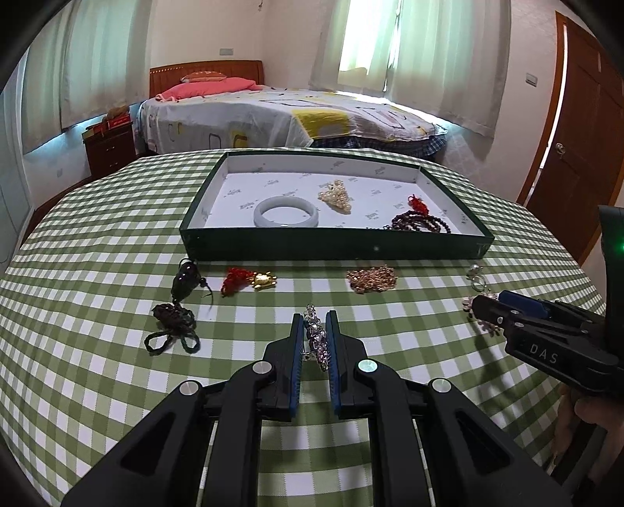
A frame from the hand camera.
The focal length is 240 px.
Input: Depth-wise, which is further back, the bed near (280, 116) or pixel (288, 401)?
Output: the bed near (280, 116)
Input: What's the camera depth reading for pixel (396, 277), in inches? Round it. Spell it out.
Output: eight inches
Input: Farther one, pixel (323, 99) or pixel (358, 298)?
Output: pixel (323, 99)
Input: How far is pixel (323, 99) to the bed near (280, 116), in inches? Round it. Spell it out.
Output: twenty-six inches
Input: Is pixel (300, 331) nearer the camera than pixel (377, 155), or is it the reverse?
Output: pixel (300, 331)
Input: How far apart are pixel (377, 155) and pixel (358, 298) in real space, point to point, in inches? Round it. Spell it out.
Output: nineteen inches
